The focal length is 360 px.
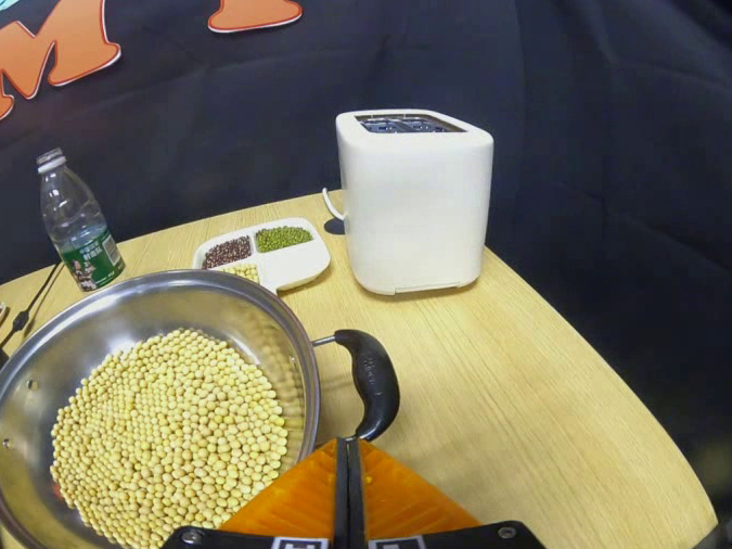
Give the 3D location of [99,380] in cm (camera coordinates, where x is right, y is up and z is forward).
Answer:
(-22.0, -9.6, 21.2)

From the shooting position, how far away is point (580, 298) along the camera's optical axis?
0.658 meters

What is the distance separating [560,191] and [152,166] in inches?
30.83

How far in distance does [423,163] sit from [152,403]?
281 millimetres

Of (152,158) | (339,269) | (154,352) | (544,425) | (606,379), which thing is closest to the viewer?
(544,425)

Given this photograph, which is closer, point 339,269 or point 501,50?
point 339,269

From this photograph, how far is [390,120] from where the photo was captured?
1.038 feet

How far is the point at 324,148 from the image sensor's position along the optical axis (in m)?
0.606

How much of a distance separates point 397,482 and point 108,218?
0.693 m

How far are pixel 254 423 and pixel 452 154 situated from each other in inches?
9.87

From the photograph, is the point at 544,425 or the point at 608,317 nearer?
the point at 544,425

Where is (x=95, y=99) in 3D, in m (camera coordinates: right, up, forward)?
(-0.461, 0.364, 0.392)

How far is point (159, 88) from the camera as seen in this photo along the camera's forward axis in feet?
1.445

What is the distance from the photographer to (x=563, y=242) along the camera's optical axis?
650 millimetres

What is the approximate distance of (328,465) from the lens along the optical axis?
11.0cm

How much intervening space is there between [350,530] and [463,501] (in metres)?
0.123

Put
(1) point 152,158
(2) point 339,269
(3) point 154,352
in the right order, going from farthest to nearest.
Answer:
(1) point 152,158, (2) point 339,269, (3) point 154,352

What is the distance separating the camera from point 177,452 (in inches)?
6.68

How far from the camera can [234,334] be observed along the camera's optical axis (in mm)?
250

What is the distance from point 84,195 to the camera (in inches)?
9.64

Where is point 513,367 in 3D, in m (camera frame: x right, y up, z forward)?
(0.114, -0.078, 0.241)

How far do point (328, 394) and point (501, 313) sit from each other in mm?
171
